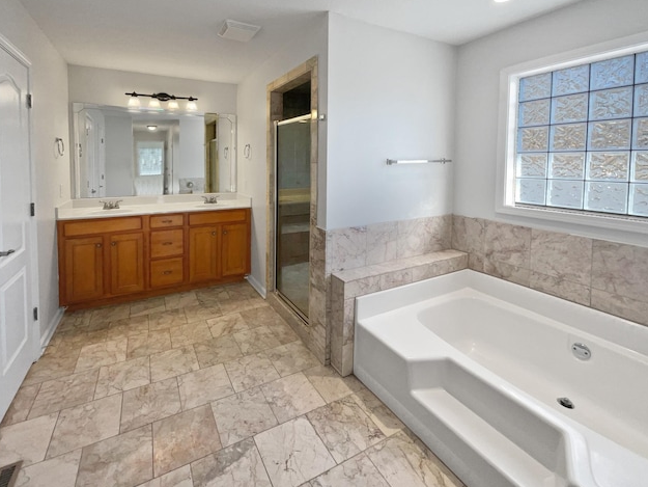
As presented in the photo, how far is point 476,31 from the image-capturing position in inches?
110

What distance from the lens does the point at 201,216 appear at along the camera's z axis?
4.04 m

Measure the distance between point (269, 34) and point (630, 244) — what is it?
2.82 meters

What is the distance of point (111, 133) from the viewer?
405cm

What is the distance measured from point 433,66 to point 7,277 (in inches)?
128

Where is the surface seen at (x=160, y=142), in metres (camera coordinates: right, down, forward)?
(-1.89, -1.16, 4.29)

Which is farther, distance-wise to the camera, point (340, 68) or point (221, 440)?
point (340, 68)

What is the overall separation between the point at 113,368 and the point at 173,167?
2509 millimetres

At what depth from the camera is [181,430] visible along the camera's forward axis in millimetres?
2013

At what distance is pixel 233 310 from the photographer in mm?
3618

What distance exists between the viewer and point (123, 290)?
3742mm

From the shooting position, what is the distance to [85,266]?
3499mm

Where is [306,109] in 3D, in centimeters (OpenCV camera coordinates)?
(-18, -135, 377)

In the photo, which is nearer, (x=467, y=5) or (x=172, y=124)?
(x=467, y=5)

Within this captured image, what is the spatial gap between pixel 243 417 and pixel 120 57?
3379 millimetres

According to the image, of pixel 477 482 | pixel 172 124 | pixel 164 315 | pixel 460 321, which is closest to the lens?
pixel 477 482

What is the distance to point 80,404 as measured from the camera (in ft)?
7.23

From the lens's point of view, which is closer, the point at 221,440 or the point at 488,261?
the point at 221,440

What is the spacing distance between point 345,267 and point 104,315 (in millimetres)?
2408

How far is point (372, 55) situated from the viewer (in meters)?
2.66

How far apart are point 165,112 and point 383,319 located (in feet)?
11.3

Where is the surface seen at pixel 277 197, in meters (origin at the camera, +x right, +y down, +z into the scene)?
(-0.45, -0.44, 3.63)

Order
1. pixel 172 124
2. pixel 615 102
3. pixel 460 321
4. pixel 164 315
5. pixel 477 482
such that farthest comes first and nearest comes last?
pixel 172 124 → pixel 164 315 → pixel 460 321 → pixel 615 102 → pixel 477 482
